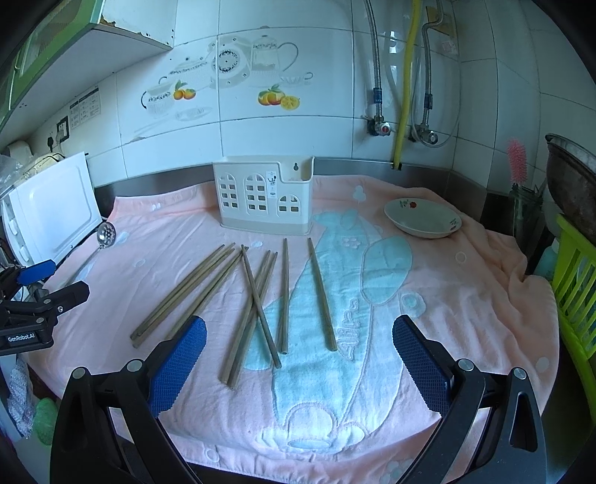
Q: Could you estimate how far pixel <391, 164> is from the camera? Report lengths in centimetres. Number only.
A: 52.6
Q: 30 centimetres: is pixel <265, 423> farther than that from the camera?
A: No.
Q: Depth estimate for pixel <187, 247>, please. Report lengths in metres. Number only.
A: 0.407
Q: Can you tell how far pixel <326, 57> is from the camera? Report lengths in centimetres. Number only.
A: 39.3
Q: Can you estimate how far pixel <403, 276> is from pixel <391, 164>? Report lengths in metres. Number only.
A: 0.340
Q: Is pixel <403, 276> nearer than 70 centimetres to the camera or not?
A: Yes.
